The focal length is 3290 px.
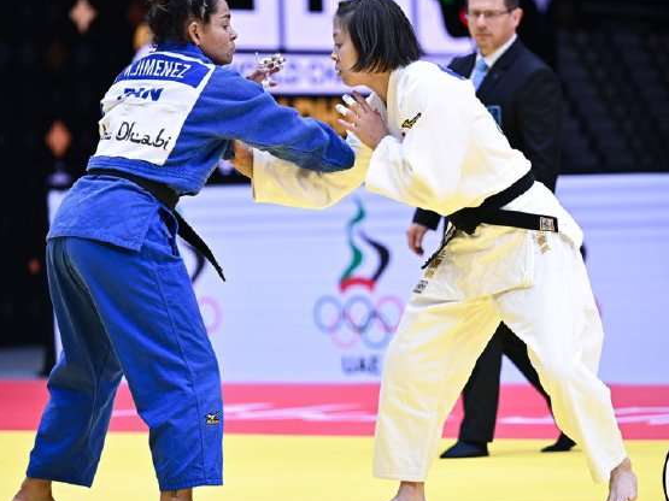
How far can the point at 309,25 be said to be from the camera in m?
20.1

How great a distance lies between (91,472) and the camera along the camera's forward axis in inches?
343

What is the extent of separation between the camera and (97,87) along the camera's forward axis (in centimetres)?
2237

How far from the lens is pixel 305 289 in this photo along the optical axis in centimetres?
1663

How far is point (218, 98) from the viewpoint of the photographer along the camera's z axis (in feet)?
27.5

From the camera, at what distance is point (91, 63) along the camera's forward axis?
2257cm

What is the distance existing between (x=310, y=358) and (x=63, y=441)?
26.3 feet

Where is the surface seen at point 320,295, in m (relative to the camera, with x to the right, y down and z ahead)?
(-0.07, 0.23, 16.57)

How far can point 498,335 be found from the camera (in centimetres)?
1193

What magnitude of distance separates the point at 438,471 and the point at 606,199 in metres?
5.30

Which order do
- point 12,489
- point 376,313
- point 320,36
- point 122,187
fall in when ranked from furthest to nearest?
point 320,36 > point 376,313 > point 12,489 > point 122,187

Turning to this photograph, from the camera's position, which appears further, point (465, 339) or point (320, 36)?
point (320, 36)

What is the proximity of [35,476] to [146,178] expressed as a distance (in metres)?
0.87

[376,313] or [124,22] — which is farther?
[124,22]

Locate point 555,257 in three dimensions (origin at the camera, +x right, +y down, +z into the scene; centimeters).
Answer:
(59, 2, 878)

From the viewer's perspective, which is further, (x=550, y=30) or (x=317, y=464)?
(x=550, y=30)

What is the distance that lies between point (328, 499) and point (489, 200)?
126 cm

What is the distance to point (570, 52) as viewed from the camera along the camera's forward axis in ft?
96.4

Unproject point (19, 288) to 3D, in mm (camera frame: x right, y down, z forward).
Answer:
(-2232, 269, 23337)

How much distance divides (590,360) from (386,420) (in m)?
0.57

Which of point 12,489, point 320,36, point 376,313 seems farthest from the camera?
point 320,36

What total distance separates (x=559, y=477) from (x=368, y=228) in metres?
6.30

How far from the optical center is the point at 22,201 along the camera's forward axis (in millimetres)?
23338
